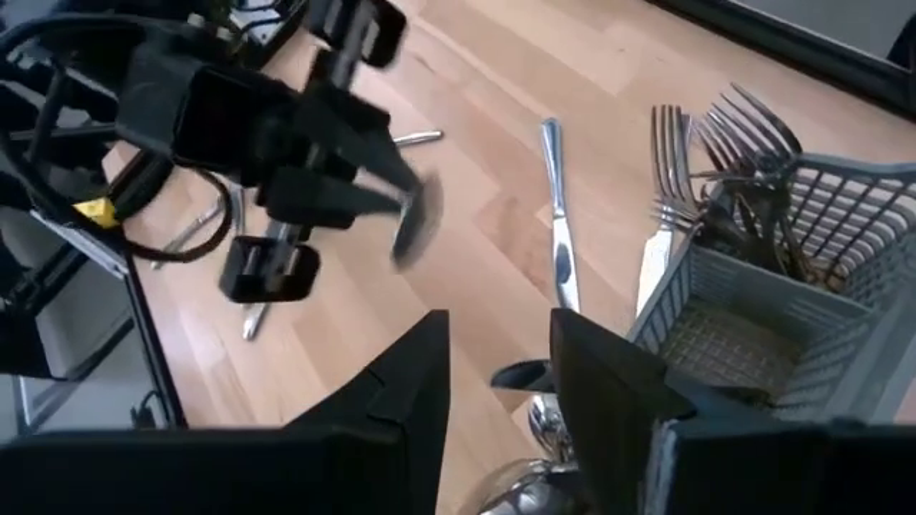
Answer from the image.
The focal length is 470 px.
Q1. The table knife at (557, 231) sideways from the fingers: how far?
A1. Looks like 8.4 cm right.

Q2. Along the approach direction, how far is the table knife at (557, 231) past the fingertips?
A2. The table knife at (557, 231): 32.3 cm.

